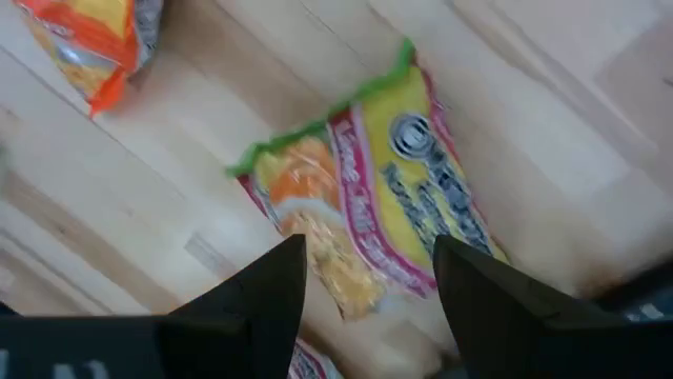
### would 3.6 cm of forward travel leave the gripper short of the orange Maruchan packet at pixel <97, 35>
Yes.

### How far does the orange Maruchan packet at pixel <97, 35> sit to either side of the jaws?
Roughly 5.2 in to the left.

